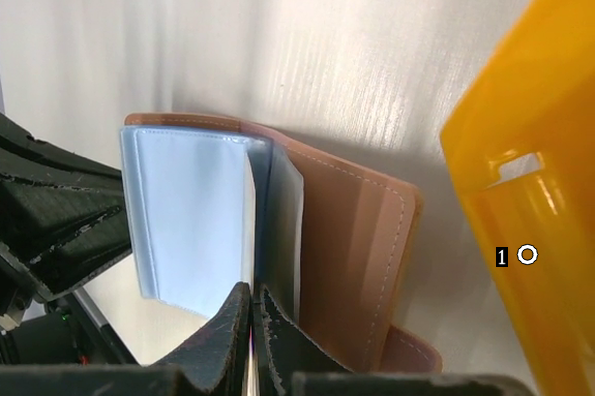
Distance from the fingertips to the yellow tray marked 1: 9 cm.
